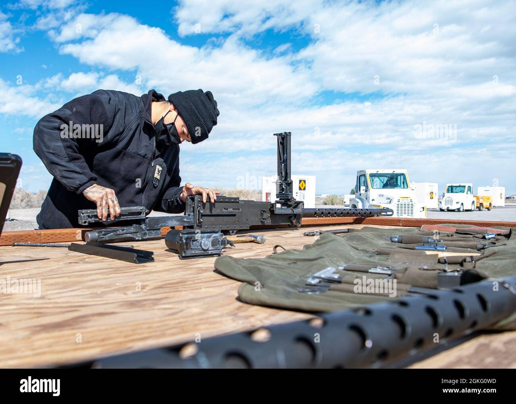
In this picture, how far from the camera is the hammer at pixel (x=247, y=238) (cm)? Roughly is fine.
233
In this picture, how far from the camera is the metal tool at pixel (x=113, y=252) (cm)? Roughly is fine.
185
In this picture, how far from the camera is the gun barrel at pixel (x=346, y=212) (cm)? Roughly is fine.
324
